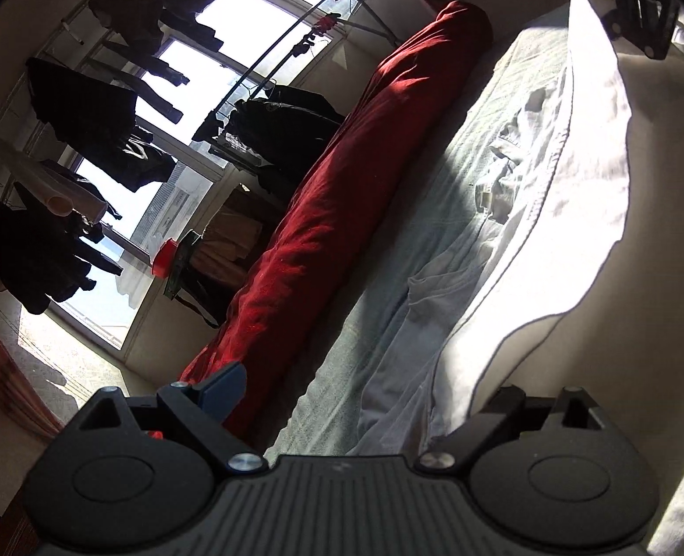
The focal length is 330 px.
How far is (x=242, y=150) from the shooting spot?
1708mm

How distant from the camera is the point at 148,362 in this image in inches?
80.81

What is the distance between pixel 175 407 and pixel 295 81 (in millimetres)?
2584

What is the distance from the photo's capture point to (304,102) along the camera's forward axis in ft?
5.745

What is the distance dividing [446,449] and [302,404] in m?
0.366

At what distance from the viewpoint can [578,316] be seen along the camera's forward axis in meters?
0.132

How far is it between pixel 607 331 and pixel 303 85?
8.404 ft

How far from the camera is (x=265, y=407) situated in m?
0.504

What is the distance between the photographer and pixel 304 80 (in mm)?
2158

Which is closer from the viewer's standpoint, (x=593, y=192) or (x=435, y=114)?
(x=593, y=192)

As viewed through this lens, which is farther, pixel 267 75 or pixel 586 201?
pixel 267 75

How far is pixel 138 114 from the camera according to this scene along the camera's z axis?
1.869 m

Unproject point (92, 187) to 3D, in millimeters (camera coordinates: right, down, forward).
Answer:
(-1595, -594, 1587)

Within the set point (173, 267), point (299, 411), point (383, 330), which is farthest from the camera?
point (173, 267)

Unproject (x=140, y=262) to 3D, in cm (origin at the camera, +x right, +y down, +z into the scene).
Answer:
(-142.5, -11.8, 200.4)

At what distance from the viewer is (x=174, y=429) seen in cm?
7.5

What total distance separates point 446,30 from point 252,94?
1.705 meters
